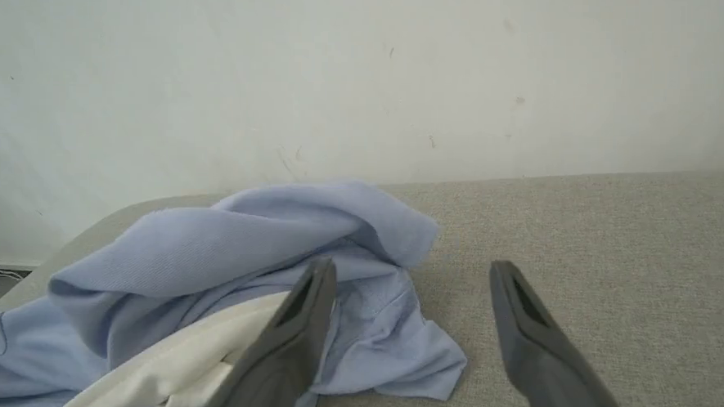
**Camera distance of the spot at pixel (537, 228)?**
330 millimeters

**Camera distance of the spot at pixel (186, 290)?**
217 millimeters

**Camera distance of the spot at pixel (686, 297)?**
230 millimeters

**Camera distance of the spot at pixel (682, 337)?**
210 millimeters

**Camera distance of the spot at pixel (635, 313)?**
232 millimeters

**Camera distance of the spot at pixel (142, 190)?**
911 millimeters

